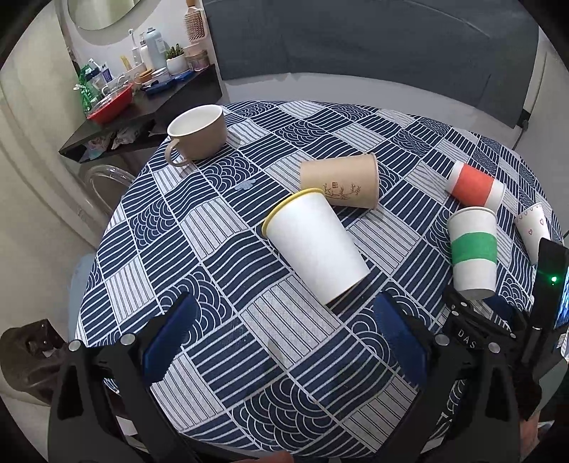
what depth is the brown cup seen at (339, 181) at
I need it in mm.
About 223 millimeters.
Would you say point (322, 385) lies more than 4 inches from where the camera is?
yep
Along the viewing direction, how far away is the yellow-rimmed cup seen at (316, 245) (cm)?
Approximately 17.8 centimeters.
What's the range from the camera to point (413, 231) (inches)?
Its depth is about 9.4 inches.
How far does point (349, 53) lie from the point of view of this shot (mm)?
Roughly 465 millimeters from the viewpoint.
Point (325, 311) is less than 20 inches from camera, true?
yep
